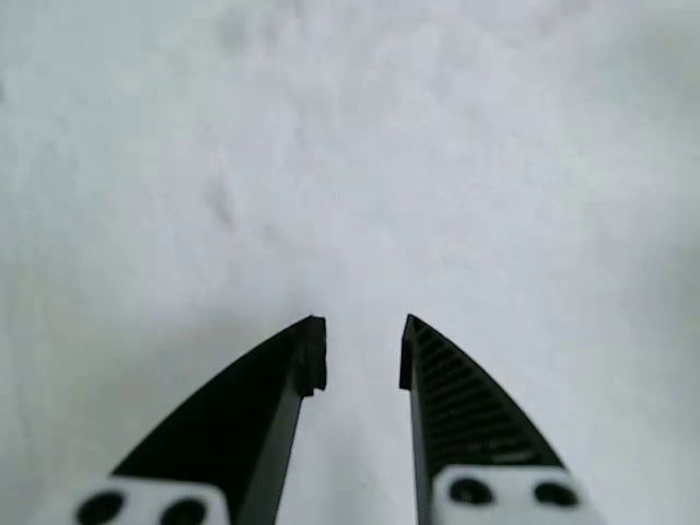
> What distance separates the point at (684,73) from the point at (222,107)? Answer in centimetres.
16.5 cm
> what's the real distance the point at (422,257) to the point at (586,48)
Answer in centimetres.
9.5 cm
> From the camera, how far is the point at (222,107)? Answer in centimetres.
18.6 cm
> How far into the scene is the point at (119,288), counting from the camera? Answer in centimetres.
17.8 cm
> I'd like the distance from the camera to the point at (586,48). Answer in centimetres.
17.6 cm
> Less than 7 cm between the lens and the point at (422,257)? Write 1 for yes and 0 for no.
0
